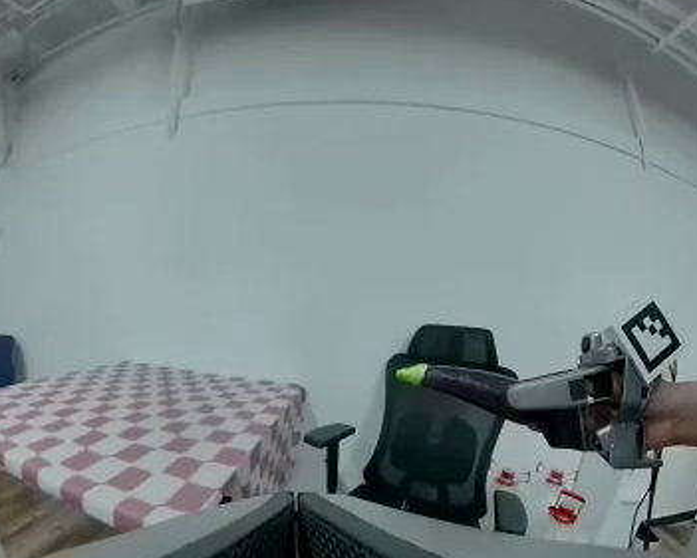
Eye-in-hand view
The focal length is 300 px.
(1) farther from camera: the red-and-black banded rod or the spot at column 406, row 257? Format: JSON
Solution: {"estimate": null}
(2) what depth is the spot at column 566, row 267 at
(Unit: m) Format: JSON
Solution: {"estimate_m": 1.33}
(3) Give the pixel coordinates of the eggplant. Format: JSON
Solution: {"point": [467, 386]}
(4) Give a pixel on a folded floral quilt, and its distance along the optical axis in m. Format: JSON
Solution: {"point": null, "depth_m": null}
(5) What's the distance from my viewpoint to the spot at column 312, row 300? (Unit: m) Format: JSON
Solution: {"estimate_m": 1.34}
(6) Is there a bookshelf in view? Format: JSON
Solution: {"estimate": false}
